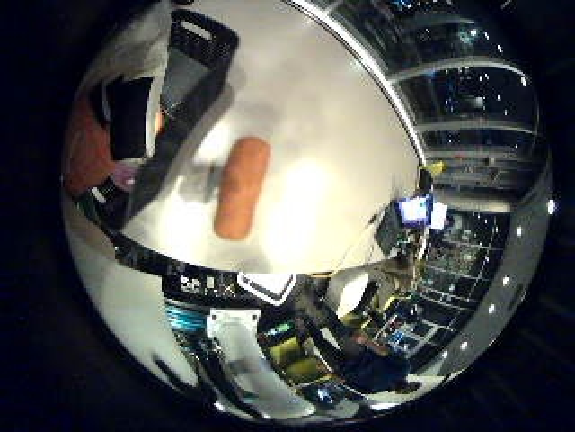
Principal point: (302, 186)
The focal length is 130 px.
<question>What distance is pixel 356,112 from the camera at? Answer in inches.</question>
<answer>19.6 in</answer>
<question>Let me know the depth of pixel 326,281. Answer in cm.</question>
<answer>141.6 cm</answer>
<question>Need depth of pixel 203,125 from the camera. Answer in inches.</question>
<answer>9.3 in</answer>
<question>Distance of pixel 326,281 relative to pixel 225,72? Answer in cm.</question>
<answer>195.1 cm</answer>
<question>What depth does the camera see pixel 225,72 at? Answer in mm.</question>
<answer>178 mm</answer>
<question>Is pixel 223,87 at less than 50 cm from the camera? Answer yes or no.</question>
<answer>yes</answer>
